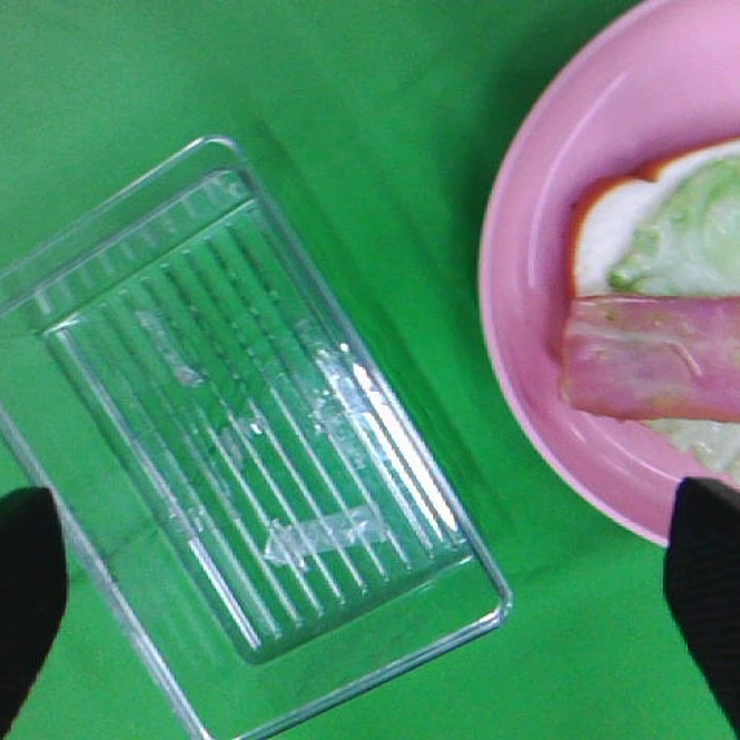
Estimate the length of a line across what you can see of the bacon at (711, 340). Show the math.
Physical span ≈ 4.2 cm
Edge pixels: (710, 417), (713, 297)
Span in the image = sqrt((713 - 710)^2 + (417 - 297)^2) = 120 px
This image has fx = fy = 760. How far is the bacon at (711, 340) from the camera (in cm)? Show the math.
Distance from the camera = focal length * physical span / span in the image = 760 * 4.2 / 120 = 26.6 cm
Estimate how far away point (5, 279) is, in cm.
32.2
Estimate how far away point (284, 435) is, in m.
0.320
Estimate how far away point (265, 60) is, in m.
0.299
